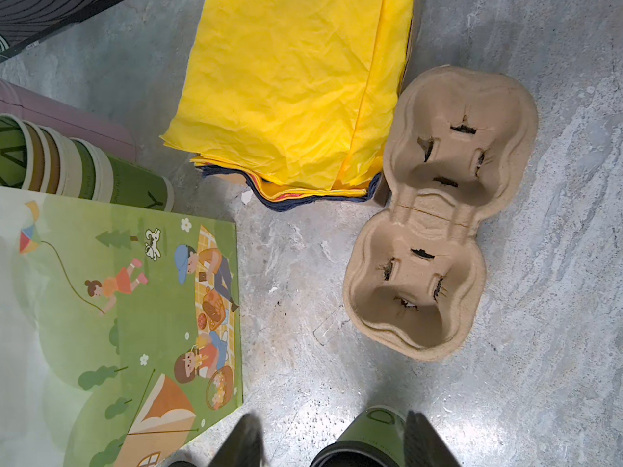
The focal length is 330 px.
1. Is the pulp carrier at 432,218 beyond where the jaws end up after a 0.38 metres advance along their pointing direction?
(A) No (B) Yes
A
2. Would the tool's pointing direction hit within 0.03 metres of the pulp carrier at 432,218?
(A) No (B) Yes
A
